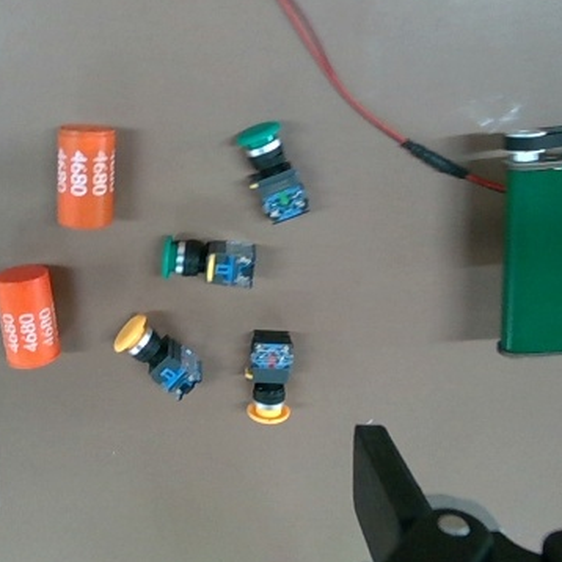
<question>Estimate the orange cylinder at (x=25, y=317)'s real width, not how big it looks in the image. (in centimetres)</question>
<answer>Approx. 4.7 cm.</answer>
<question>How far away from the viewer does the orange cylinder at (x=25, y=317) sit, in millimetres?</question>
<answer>Approx. 516 mm.</answer>
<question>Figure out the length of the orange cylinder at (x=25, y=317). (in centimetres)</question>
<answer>Approx. 9.0 cm.</answer>
